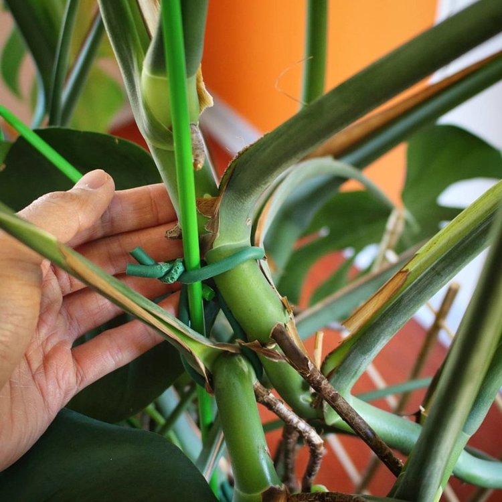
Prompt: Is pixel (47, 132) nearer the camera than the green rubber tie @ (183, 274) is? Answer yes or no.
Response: no

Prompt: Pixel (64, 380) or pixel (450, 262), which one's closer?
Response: pixel (450, 262)

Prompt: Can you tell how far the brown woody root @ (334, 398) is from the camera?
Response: about 41.2 centimeters

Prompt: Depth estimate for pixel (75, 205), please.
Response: about 47.0 centimeters

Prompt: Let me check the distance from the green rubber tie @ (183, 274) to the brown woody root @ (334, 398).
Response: about 10.1 centimeters

